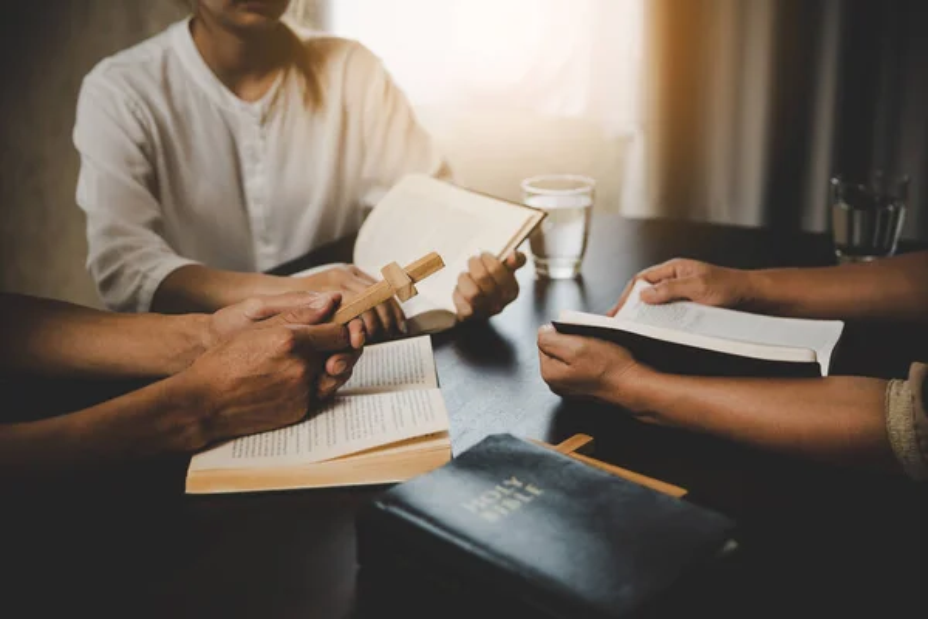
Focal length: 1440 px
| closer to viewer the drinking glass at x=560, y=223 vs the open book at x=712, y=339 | the open book |
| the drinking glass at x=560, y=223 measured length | 0.10 meters |
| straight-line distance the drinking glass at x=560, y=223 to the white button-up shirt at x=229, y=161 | 0.38 meters |
